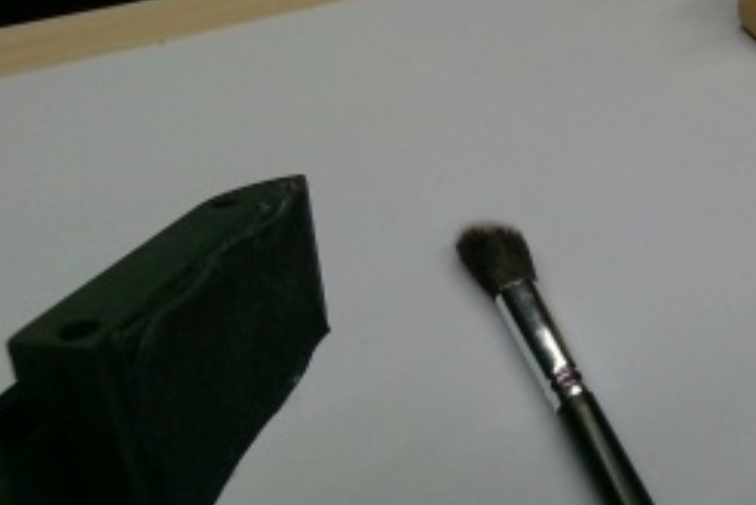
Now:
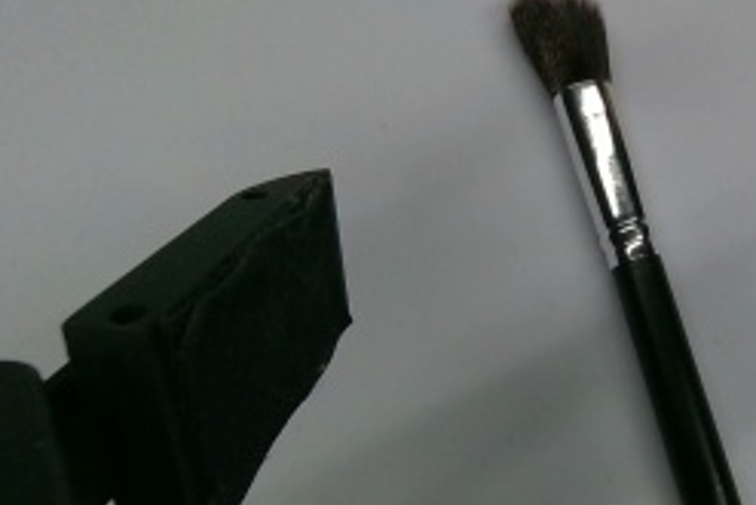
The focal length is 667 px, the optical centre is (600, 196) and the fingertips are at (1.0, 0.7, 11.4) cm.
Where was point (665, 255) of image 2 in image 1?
[600, 397]
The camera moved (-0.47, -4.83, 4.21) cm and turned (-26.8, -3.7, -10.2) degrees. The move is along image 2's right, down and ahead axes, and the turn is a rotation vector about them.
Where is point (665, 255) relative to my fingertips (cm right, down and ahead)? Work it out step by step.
Same point in image 1: (600, 397)
Lens distortion: small
Corrected for the turn = (600, 397) rotated by (26.8, 3.7, 10.2) degrees = (636, 80)
Parallax in y = 80 - 255 = -175 px
Pixels from centre = 80 - 196 = -116 px
Depth = (focal length * move down - pixels from centre * move ahead) / parallax = (667 * (-4.83) - (-116) * 4.21) / (-175) = (-3221.61 - (-488.36)) / (-175) = -2733.25 / (-175) = 15.6 cm
Right of the camera = (x - centre x) * depth / focal length = (665 - 600) * 15.6 / 667 = 1.5 cm
Down from the camera = (y - centre y) * depth / focal length = (255 - 196) * 15.6 / 667 = 1.4 cm
Offset = (right, down, depth) - fingertips = (1.5, 1.4, 15.6) - (1.0, 0.7, 11.4) = (0.5, 0.7, 4.2) cm
Would closing now pinch that exact spot? no
